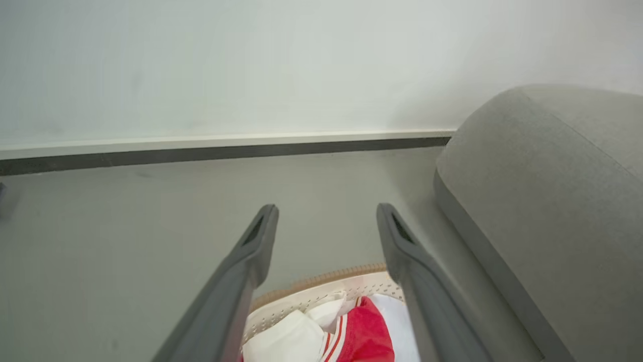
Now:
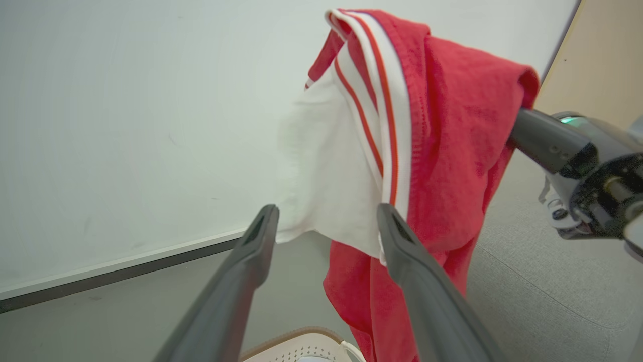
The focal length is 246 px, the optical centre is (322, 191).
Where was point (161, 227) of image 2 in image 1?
[220, 107]
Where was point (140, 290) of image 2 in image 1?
[191, 177]
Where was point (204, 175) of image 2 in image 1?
[280, 45]
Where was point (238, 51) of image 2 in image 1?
out of view
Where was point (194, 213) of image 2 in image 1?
[259, 97]
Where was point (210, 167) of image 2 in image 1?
[289, 33]
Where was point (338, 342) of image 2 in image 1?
hidden
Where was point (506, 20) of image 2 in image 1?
out of view
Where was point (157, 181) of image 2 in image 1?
[222, 40]
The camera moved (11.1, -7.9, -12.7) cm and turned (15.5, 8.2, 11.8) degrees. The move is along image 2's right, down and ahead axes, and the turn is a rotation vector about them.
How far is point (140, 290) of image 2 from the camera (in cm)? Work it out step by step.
Match in image 1: (191, 177)
Lens distortion: small
Without the rotation = (191, 177) rotated by (-15.5, -8.2, -11.8) degrees = (143, 281)
Shift in y = 281 - 290 = -9 px, too small to triangulate
Estimated depth ~ 62.2 cm
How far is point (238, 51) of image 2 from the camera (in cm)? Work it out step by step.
Match in image 1: out of view, so can't triangulate
Estimated depth ~ 53.2 cm
